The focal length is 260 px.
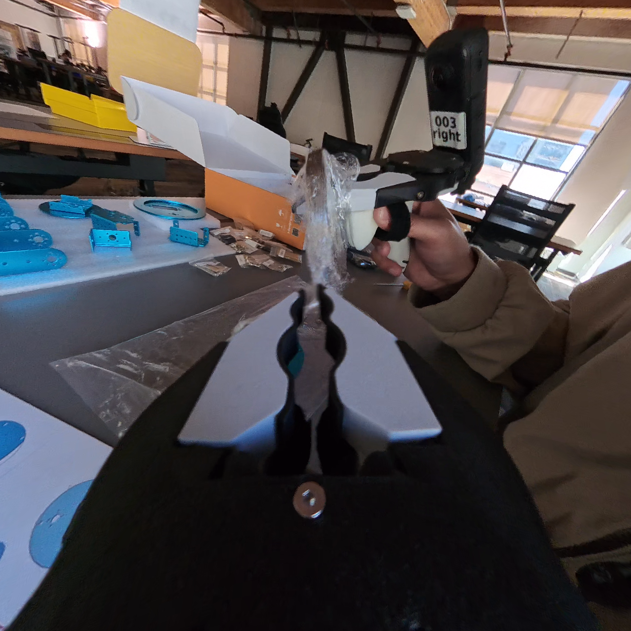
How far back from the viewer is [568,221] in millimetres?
4649

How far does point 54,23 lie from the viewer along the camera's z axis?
16.133 ft

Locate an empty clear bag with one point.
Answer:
[136,368]

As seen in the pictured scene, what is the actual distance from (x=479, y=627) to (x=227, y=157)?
2.843 ft

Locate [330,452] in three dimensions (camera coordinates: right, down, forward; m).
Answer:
(0.011, 0.107, 0.207)

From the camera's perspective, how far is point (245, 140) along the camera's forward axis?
0.880m

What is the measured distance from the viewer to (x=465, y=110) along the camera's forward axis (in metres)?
0.213

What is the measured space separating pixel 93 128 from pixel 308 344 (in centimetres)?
143.2

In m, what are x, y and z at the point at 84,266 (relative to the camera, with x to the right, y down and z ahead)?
(-0.279, -0.060, 0.320)

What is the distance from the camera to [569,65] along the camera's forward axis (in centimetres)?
410.1

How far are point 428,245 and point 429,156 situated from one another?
81 mm

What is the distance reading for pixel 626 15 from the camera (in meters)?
3.243

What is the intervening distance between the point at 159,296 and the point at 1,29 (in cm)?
815.5

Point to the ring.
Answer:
(149, 208)

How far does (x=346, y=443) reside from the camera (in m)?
0.216

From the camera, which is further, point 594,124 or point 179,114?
point 594,124

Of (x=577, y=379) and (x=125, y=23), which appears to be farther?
(x=125, y=23)

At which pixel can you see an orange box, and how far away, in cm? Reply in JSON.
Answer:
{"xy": [245, 201], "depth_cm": 56.3}

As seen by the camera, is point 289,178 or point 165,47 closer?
point 289,178

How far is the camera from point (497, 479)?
0.056 m
